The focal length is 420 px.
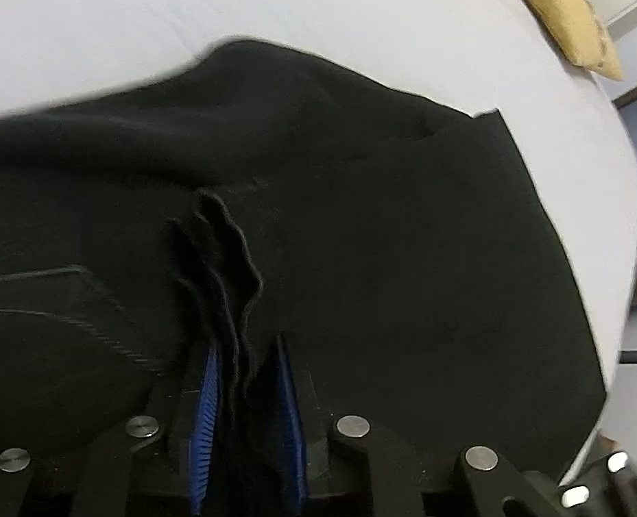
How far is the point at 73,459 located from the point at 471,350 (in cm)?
16.2

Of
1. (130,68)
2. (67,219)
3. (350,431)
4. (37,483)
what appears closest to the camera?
(37,483)

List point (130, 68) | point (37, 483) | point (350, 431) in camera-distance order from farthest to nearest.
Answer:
point (130, 68) → point (350, 431) → point (37, 483)

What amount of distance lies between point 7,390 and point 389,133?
0.187 m

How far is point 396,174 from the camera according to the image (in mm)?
188

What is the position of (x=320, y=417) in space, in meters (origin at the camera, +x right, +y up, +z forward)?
(0.001, -0.033, 0.085)

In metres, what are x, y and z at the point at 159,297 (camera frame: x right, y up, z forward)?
(-0.045, -0.012, 0.116)

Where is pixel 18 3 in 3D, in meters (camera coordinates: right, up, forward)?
(-0.133, 0.119, 0.134)

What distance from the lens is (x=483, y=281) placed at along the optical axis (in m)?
0.196

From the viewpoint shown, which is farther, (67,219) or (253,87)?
(253,87)

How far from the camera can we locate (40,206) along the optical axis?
0.106m

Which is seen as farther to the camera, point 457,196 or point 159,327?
point 457,196

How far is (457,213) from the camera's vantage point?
0.202 metres

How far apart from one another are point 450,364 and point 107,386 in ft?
0.436

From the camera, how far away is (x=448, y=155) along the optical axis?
0.214 meters

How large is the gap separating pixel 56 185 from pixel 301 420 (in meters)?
0.098

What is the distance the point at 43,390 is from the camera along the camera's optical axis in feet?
0.295

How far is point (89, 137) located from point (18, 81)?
56 millimetres

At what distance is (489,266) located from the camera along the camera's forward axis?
0.664 feet

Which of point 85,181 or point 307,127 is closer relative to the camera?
point 85,181

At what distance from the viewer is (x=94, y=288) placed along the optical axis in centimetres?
10.7

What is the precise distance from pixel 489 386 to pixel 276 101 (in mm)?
156

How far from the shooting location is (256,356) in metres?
0.121
